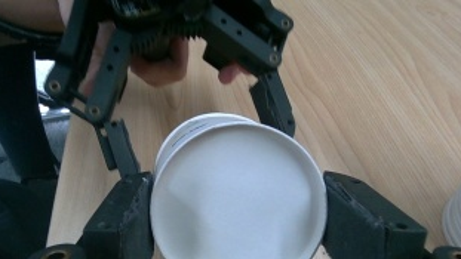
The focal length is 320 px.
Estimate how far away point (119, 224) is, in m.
0.071
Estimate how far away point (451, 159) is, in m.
0.231
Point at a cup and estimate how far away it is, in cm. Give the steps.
Pixel: (237, 203)
Opposite edges: (151, 196), (325, 217)
Apparent size = sqrt((325 - 151)**2 + (217 - 196)**2) = 175 px
Real size ~ 5.0 cm
Distance from the camera = focal length * real size / apparent size = 320 * 5.0 / 175 = 9.1 cm
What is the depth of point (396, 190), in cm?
21.9
